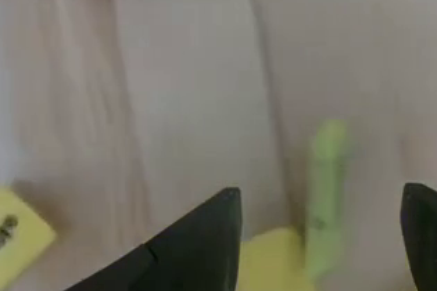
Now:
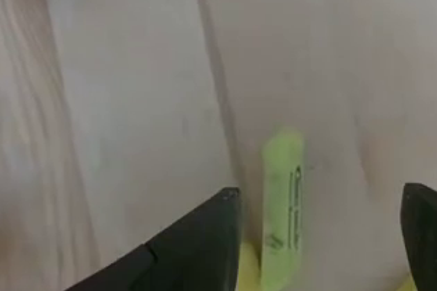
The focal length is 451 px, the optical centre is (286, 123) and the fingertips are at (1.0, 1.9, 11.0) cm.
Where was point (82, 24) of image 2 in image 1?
[145, 15]
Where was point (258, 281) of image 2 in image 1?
[302, 261]
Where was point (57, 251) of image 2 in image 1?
[117, 225]
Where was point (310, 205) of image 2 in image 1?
[351, 191]
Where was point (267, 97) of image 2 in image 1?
[313, 91]
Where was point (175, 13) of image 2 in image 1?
[229, 9]
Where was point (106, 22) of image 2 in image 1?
[165, 16]
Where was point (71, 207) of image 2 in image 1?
[131, 184]
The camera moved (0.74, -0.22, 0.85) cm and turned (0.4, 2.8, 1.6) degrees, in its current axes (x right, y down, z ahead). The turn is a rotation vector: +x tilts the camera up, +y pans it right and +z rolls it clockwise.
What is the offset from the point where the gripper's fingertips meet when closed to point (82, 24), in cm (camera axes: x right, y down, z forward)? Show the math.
Match in image 1: (145, 15)
Lens distortion: small
Without the rotation = (145, 15) rotated by (-0.4, -2.8, -1.6) degrees = (118, 21)
Disparity in x = 118 − 82 = 36 px
Pixels from centre = 118 − 286 = -168 px
Depth = (focal length × move right − pixels from centre × move ahead) / disparity = (451 × 0.74 − (-168) × 0.85) / 36 = (333.74 − (-142.8)) / 36 = 476.54 / 36 = 13.2 cm
Right of the camera = (x − centre x) × depth / focal length = (82 − 286) × 13.2 / 451 = -6.0 cm
Down from the camera = (y − centre y) × depth / focal length = (24 − 123) × 13.2 / 451 = -2.9 cm
From the fingertips = (right, down, depth) − fingertips = (-6.0, -2.9, 13.2) − (1.0, 1.9, 11.0) = (-7.0, -4.8, 2.2) cm
If I closed now, would that point be between the fingertips? no
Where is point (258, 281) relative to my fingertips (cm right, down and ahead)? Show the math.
Match in image 1: (302, 261)
Lens distortion: small
Without the rotation = (302, 261) rotated by (-0.4, -2.8, -1.6) degrees = (284, 264)
Disparity in x = 284 − 258 = 26 px
Pixels from centre = 284 − 286 = -2 px
Depth = (focal length × move right − pixels from centre × move ahead) / disparity = (451 × 0.74 − (-2) × 0.85) / 26 = (333.74 − (-1.7)) / 26 = 335.44 / 26 = 12.9 cm
Right of the camera = (x − centre x) × depth / focal length = (258 − 286) × 12.9 / 451 = -0.8 cm
Down from the camera = (y − centre y) × depth / focal length = (281 − 123) × 12.9 / 451 = 4.5 cm
From the fingertips = (right, down, depth) − fingertips = (-0.8, 4.5, 12.9) − (1.0, 1.9, 11.0) = (-1.8, 2.6, 1.9) cm
If I closed now, would that point be between the fingertips? no
